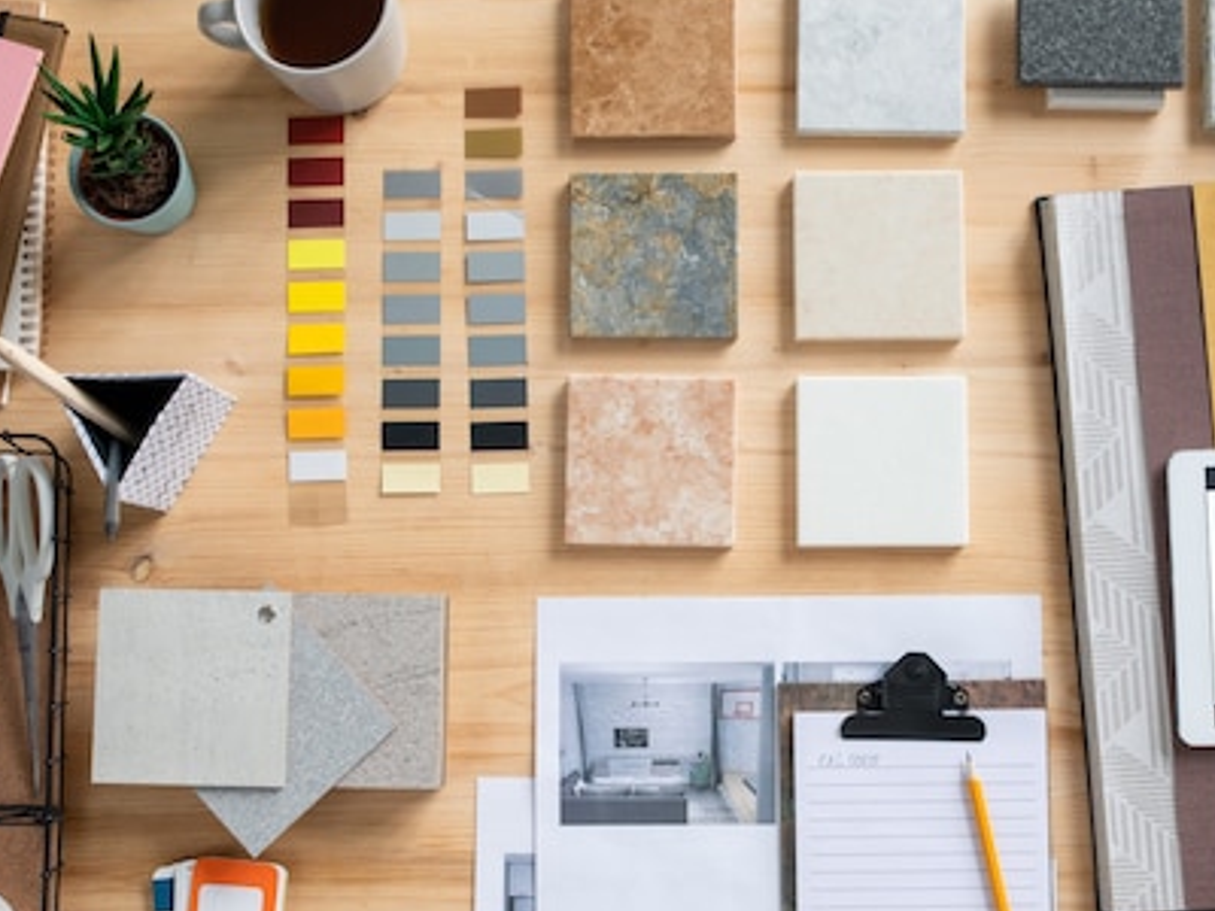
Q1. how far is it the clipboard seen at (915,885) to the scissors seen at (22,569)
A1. Around 21 inches.

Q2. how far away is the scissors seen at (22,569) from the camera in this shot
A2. Around 40 inches.

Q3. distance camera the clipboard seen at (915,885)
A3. Around 40 inches.

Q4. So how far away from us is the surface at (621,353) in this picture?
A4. Around 41 inches.

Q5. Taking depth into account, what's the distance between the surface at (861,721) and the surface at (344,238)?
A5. Around 16 inches.

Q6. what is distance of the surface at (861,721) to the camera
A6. Around 41 inches.

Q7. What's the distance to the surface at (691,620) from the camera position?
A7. Around 41 inches.

